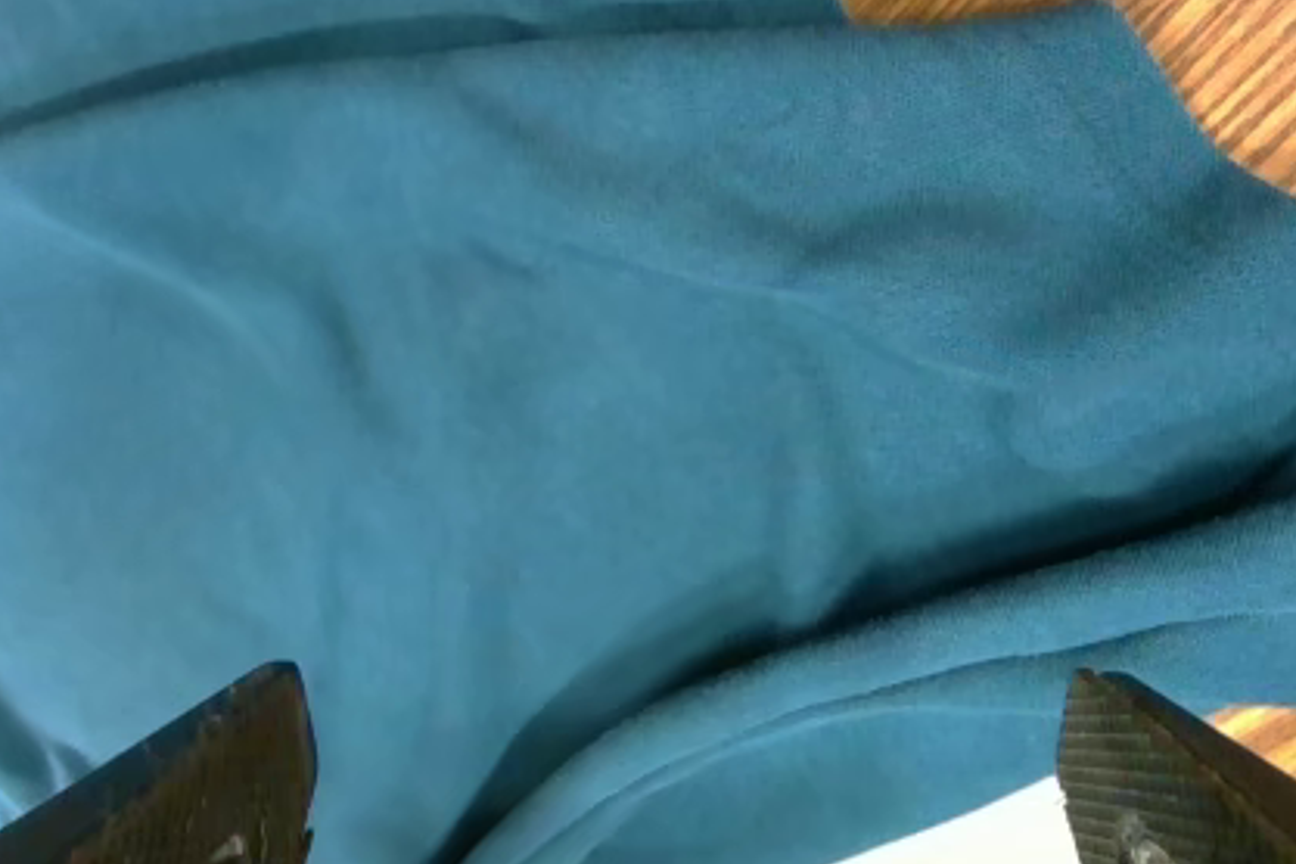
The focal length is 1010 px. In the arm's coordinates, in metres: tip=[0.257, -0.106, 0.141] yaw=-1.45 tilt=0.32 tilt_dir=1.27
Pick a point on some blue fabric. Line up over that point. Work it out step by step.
Blue fabric: at (473, 318)
Spot straight below the gripper: (900, 310)
Gap right in the image: about -0.114 m
Gap up in the image: about -0.012 m
Image right, in the arm's axes = (cos(yaw), sin(yaw)) = (cos(-1.45), sin(-1.45)) = (0.121, -0.993)
Image up, in the arm's axes = (-sin(yaw), cos(yaw)) = (0.993, 0.121)
Move = gap right * image right + gap up * image up = -0.114 * (0.121, -0.993) + (-0.012) * (0.993, 0.121) = (-0.026, 0.112) m
Target = tip + move = (0.257, -0.106) + (-0.026, 0.112) = (0.231, 0.006) m
Distance to move = sqrt((-0.026)^2 + 0.112^2) = 0.115 m
Lined up to begin with (within 0.02 m)? 0.115 >= 0.02, so no
